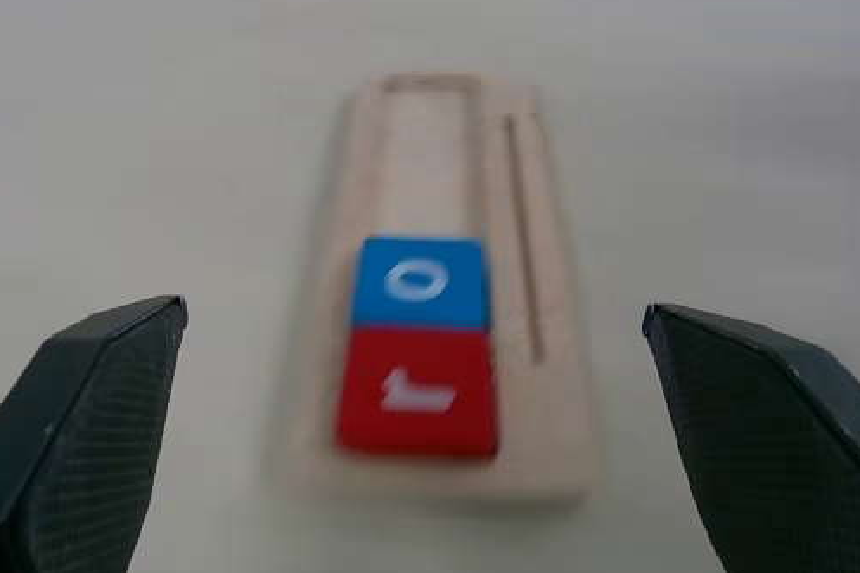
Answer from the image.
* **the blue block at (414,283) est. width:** 33 mm
